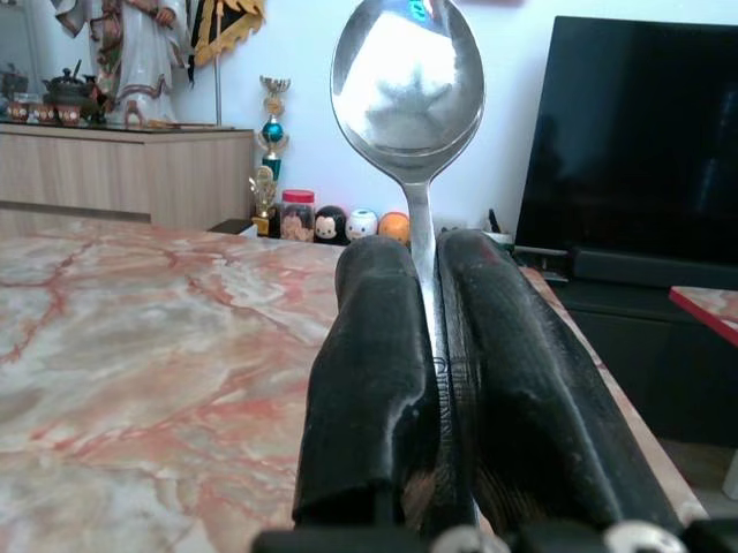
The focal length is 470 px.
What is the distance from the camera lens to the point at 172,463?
307mm

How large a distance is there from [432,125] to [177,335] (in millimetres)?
440

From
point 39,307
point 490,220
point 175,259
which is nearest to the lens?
point 39,307

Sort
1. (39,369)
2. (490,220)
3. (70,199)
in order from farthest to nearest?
(490,220) > (70,199) > (39,369)

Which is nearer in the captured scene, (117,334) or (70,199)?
(117,334)

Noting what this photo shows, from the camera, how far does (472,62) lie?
115mm

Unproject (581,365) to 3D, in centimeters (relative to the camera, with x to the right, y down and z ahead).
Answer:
(2.9, 1.2, 6.4)

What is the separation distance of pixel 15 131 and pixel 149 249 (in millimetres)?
520

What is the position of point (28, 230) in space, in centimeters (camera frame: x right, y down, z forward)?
(-79.5, -10.4, 107.4)

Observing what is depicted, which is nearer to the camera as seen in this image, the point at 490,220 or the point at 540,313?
the point at 540,313

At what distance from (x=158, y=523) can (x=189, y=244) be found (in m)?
0.63

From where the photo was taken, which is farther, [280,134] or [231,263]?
[280,134]

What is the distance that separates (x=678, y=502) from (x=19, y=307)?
64.3 centimetres

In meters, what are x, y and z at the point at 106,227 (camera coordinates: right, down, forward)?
(-0.496, -0.091, 0.872)

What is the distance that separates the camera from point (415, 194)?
0.11 meters

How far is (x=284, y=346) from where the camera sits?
47.9 cm

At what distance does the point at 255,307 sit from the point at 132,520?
0.32 m

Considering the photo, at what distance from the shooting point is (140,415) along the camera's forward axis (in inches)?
13.90

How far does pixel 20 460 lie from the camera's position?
0.30 metres

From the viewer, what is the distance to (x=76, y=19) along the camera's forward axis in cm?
137.8

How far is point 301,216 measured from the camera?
4.541ft

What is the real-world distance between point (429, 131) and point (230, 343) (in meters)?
0.41

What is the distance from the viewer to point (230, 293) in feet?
2.00
